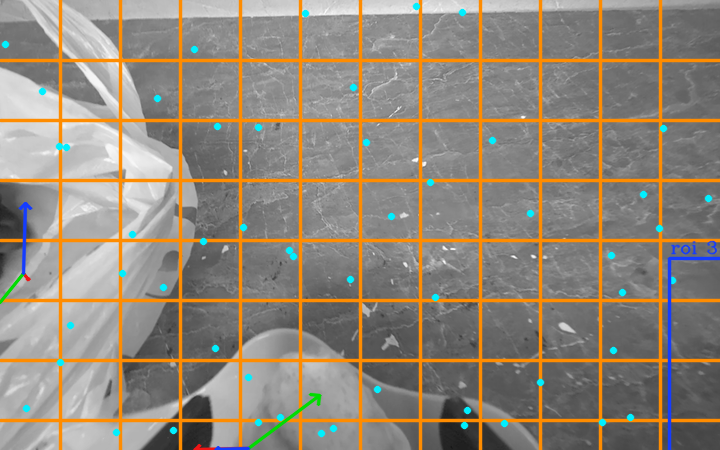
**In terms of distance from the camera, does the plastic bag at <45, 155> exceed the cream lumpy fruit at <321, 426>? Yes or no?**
yes

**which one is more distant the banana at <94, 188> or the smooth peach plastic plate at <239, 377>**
the banana

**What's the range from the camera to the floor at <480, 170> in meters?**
about 0.27 m

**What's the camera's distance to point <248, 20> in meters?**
about 0.37 m

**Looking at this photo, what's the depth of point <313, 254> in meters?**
about 0.23 m

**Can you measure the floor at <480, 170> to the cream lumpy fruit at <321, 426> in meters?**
about 0.24 m

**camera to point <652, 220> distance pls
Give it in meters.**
about 0.26 m

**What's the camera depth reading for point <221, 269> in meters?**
about 0.22 m

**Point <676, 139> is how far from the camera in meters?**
about 0.30 m

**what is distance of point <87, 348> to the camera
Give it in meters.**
about 0.11 m

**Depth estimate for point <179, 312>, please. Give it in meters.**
about 0.20 m

